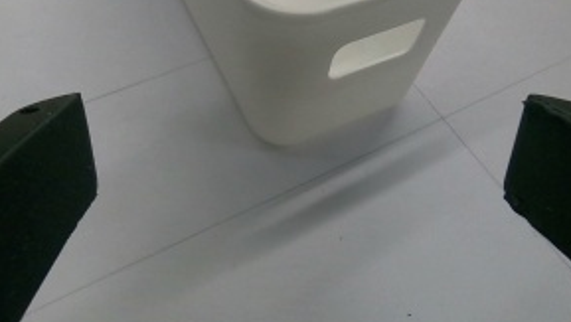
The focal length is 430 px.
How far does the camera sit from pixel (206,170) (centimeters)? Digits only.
20.6
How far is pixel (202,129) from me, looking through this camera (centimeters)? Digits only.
21.7
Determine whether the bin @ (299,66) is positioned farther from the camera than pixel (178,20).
No
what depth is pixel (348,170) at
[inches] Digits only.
8.2
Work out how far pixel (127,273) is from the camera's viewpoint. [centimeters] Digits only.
18.1
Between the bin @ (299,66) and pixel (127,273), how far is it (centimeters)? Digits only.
11.3
